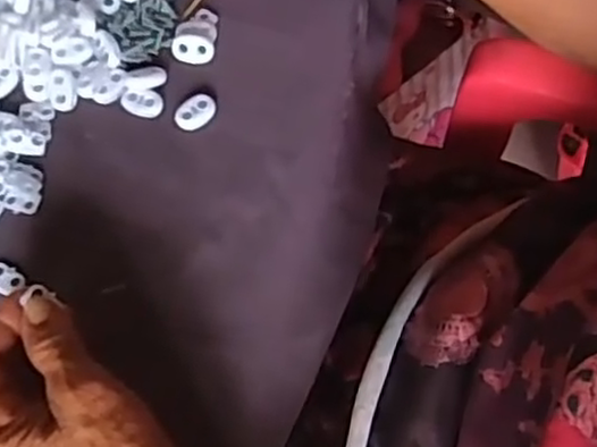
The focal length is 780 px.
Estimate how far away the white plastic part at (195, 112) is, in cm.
41.7
